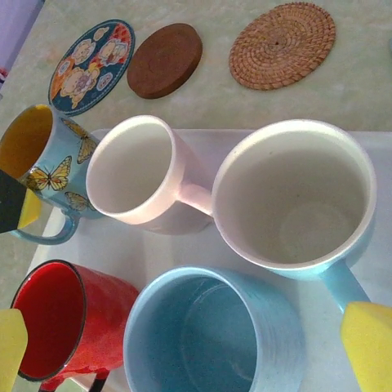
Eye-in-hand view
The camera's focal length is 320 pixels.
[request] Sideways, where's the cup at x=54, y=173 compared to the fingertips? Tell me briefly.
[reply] Just about 110 millimeters left.
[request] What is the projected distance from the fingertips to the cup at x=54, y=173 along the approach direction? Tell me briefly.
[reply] Looks like 193 millimeters.
